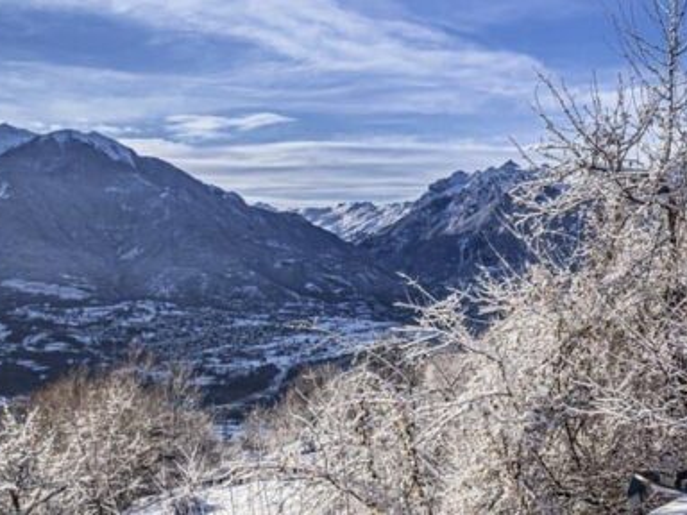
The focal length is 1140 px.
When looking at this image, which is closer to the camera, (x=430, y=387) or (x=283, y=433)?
(x=430, y=387)

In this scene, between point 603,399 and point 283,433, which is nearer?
point 603,399

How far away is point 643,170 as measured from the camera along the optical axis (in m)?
12.8

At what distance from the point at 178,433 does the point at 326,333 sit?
4541cm

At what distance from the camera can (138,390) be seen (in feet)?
210

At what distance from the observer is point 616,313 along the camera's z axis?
1209 centimetres

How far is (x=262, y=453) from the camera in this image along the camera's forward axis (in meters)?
13.8

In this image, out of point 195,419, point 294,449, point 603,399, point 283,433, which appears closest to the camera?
point 603,399

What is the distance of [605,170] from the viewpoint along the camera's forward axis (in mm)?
12740

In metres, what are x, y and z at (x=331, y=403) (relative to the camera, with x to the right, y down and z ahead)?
(-0.11, 1.65, 13.06)

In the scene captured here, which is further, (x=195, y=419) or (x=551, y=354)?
(x=195, y=419)

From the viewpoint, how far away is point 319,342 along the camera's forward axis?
12.7 m

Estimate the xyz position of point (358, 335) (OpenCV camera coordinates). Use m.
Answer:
(0.19, 0.89, 13.19)

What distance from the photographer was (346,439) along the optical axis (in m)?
12.6

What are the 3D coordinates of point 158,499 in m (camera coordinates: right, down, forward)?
(-2.77, 3.72, 18.25)

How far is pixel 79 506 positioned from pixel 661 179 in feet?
52.6

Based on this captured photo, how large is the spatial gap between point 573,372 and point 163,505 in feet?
23.2

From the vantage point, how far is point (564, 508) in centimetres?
1174

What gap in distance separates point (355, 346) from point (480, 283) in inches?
65.6

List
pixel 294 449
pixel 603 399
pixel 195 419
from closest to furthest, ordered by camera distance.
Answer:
pixel 603 399, pixel 294 449, pixel 195 419

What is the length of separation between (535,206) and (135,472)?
37932mm

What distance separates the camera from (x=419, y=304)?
13193mm

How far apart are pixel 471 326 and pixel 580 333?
4.71 ft
